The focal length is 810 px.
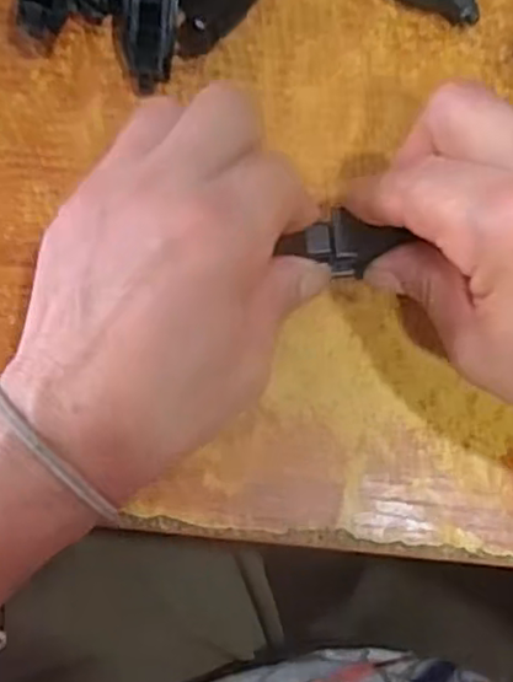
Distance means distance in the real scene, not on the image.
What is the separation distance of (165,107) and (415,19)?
128mm

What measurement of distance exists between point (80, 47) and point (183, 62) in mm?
39

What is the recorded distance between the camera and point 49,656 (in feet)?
1.284

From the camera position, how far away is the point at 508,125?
244mm

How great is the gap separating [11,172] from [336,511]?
0.172m

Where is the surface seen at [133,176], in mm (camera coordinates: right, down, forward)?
(-36, -47, 246)

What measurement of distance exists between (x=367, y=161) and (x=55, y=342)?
0.149 m

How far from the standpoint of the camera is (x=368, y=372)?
30.2cm

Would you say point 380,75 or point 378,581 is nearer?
point 380,75

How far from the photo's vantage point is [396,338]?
0.307 m

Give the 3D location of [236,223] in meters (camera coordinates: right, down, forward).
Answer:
(-0.005, -0.032, 0.234)

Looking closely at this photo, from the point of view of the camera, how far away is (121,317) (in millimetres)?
233

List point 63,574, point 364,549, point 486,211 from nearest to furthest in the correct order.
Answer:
point 486,211 < point 364,549 < point 63,574

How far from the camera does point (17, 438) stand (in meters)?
0.232

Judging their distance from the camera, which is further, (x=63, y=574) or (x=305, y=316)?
(x=63, y=574)

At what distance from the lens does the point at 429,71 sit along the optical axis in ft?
1.101

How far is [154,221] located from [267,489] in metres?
0.108

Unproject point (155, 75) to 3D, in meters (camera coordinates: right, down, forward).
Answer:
(-0.037, -0.097, 0.316)

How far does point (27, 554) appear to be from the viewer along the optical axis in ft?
0.764

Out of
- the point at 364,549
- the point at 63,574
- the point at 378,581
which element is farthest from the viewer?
the point at 378,581

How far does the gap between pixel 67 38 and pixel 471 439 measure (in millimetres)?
217

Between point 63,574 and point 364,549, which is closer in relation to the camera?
point 364,549

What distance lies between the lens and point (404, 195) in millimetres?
255
